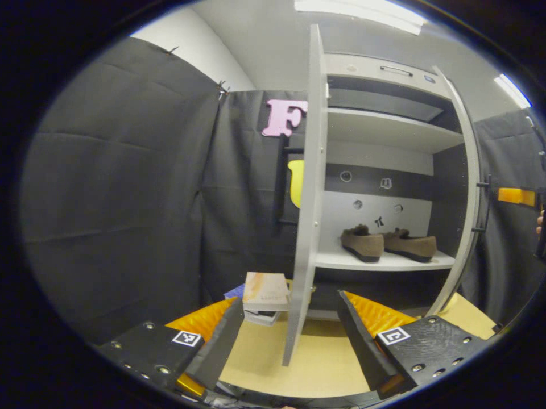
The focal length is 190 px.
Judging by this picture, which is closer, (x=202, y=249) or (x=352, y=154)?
(x=352, y=154)

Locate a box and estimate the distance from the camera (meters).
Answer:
(264, 292), 0.727 meters

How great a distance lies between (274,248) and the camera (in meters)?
1.002

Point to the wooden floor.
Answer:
[318,363]

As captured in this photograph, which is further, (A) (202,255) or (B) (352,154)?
(A) (202,255)

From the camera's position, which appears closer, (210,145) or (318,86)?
(318,86)

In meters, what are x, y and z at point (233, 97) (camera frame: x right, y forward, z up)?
(-0.294, 1.052, 0.856)

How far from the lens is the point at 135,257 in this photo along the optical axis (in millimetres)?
615

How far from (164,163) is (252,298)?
824 millimetres

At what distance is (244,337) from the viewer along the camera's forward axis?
0.575 meters

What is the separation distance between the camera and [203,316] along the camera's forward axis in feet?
0.333

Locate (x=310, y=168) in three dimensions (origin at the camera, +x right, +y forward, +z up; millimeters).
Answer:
(39, 181, 42)

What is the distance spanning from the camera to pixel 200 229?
106.7 cm

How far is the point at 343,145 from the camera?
2.237 ft

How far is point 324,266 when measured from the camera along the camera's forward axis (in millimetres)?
455

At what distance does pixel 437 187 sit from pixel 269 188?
0.850m

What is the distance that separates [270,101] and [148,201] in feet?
3.287

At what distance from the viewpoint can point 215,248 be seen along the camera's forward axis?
106.2cm

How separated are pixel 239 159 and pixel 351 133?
665 mm
